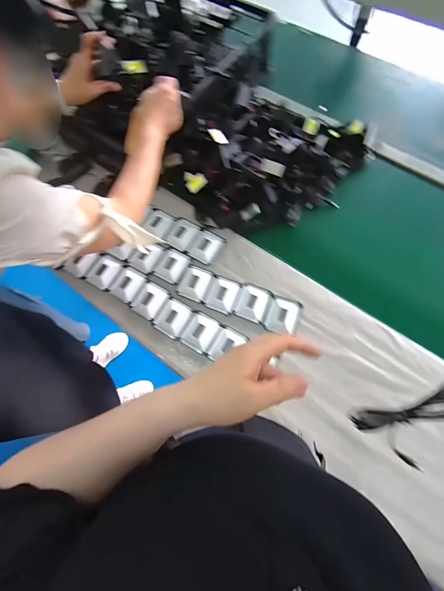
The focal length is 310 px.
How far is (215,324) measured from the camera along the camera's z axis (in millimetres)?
662

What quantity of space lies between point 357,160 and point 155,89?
0.530 meters

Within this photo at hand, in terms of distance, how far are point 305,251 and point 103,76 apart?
60.1cm

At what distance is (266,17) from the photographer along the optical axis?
0.837 meters

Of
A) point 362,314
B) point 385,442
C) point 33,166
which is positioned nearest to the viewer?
point 33,166

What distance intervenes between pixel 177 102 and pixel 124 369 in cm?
113.6

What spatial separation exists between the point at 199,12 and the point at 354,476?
1344 mm

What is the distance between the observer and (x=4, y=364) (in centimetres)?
65.5

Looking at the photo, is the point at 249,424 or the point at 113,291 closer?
the point at 249,424

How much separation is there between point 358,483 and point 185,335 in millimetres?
433

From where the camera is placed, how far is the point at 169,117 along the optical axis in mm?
637

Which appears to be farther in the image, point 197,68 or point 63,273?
point 197,68

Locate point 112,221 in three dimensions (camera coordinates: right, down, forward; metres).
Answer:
(-0.169, -0.113, 0.472)

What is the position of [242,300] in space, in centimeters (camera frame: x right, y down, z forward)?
(4.6, 1.2, 67.5)

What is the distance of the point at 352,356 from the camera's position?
0.637 metres

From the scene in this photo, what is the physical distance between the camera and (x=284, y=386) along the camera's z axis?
0.264 metres

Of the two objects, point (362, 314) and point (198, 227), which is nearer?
point (362, 314)

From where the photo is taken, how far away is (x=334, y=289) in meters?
0.795

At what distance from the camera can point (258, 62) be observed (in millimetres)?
907

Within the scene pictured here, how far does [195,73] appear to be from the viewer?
824 mm

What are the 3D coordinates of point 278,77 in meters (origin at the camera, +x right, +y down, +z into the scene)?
(0.265, -1.024, 1.439)

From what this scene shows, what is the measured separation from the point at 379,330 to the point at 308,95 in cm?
123.0

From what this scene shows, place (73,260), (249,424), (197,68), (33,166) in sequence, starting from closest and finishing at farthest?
(33,166), (249,424), (73,260), (197,68)
